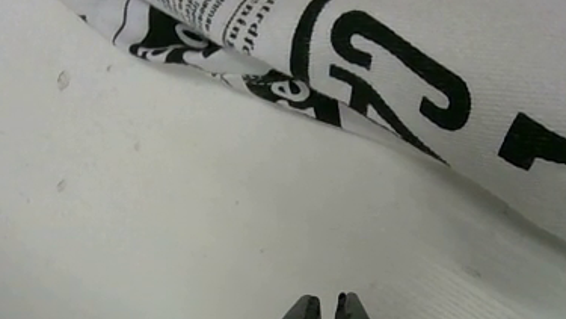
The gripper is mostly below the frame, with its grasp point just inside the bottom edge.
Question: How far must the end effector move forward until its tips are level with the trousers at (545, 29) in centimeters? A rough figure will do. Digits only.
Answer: 3

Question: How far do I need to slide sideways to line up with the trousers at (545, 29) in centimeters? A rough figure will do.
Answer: 5 to the right

